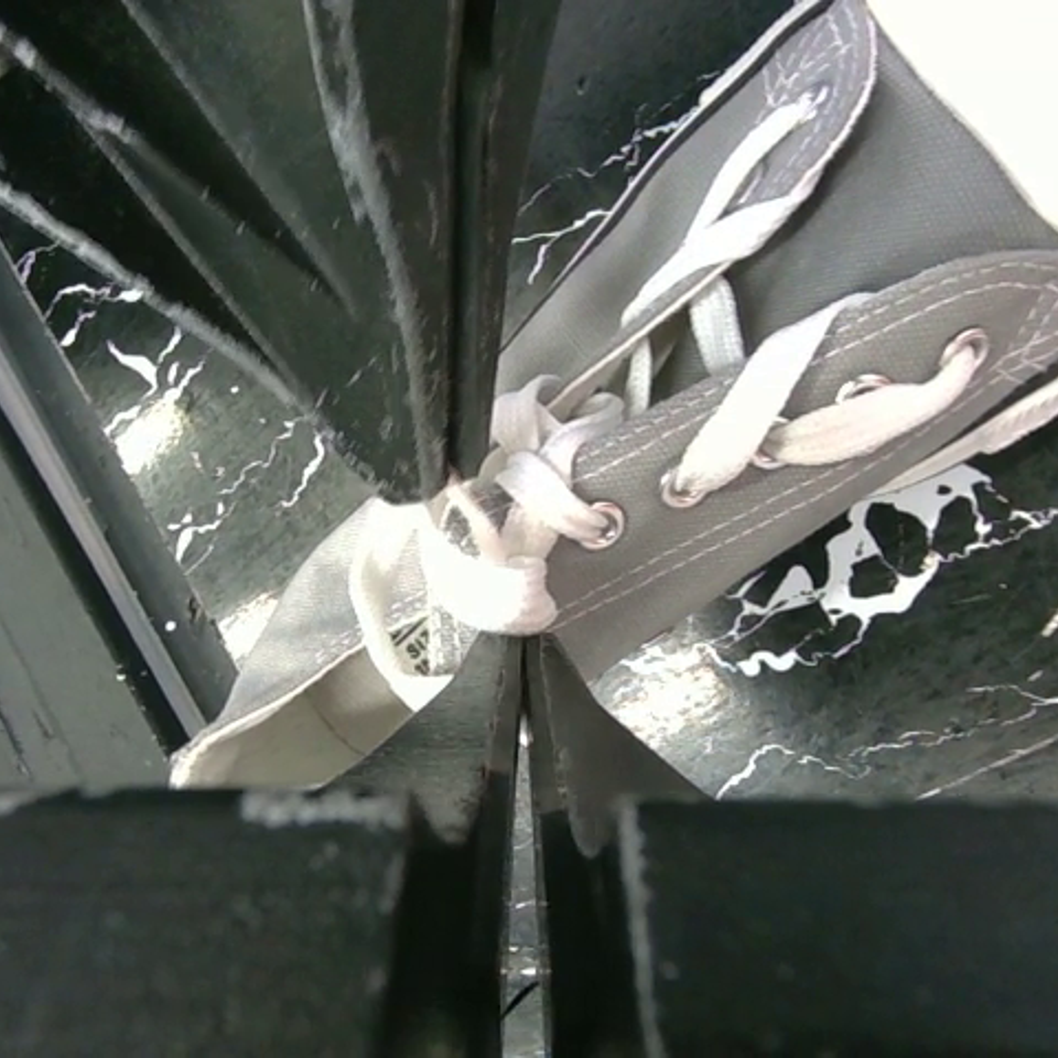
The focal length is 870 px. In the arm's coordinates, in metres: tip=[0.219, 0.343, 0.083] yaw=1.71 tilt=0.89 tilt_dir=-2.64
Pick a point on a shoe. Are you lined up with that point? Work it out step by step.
Shoe: pixel (924, 221)
Going straight down, the gripper lands at: (638, 601)
Gap right in the image ≈ 0.062 m
Gap up in the image ≈ 0.071 m
Image right, in the arm's axes = (cos(yaw), sin(yaw)) = (cos(1.71), sin(1.71)) = (-0.139, 0.990)
Image up, in the arm's axes = (-sin(yaw), cos(yaw)) = (-0.990, -0.139)
Move = gap right * image right + gap up * image up = 0.062 * (-0.139, 0.990) + 0.071 * (-0.990, -0.139) = (-0.079, 0.052) m
New position = tip + move = (0.219, 0.343) + (-0.079, 0.052) = (0.140, 0.395) m
Distance to move = sqrt((-0.079)^2 + 0.052^2) = 0.095 m
Lined up (within 0.02 m)? 0.095 >= 0.02, so no
